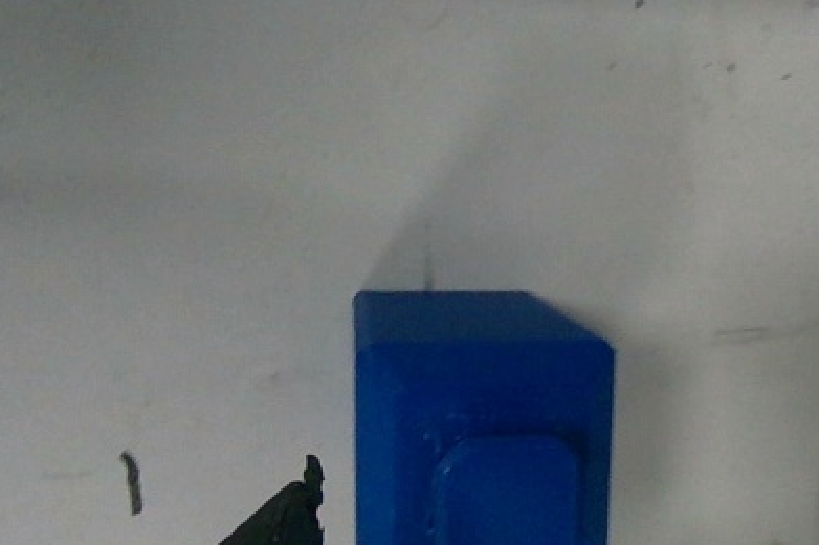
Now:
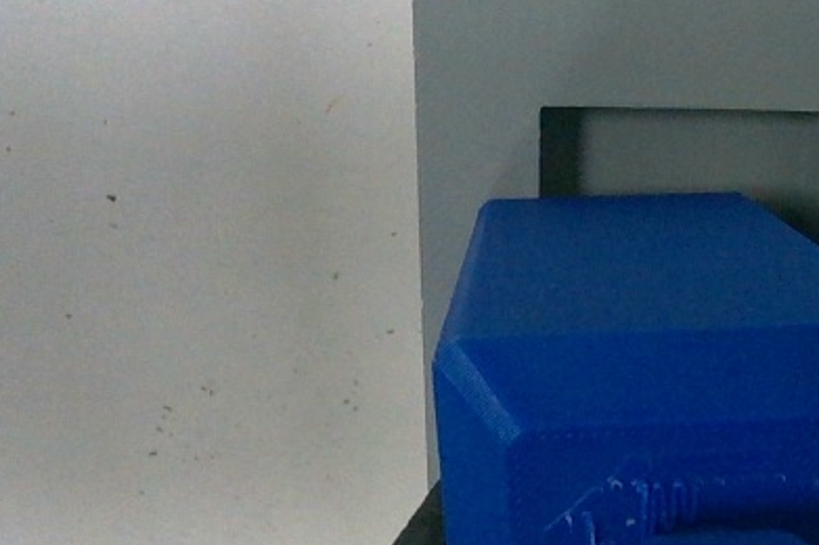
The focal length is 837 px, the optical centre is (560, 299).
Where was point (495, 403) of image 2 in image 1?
moved
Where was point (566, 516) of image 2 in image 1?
moved
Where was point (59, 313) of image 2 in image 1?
out of view
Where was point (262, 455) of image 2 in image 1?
[1, 7]
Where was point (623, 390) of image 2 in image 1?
moved
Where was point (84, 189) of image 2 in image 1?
out of view
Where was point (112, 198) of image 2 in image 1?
out of view
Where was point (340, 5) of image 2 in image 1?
out of view
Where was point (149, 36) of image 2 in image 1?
out of view
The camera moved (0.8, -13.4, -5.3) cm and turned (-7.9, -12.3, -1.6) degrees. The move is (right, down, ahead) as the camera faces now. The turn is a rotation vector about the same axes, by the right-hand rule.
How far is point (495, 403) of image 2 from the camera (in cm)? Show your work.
Same point in image 1: it moved, so can't triangulate
Depth by eye: about 7.0 cm
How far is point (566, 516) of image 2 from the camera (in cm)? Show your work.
Same point in image 1: it moved, so can't triangulate
Depth by eye: about 7.1 cm
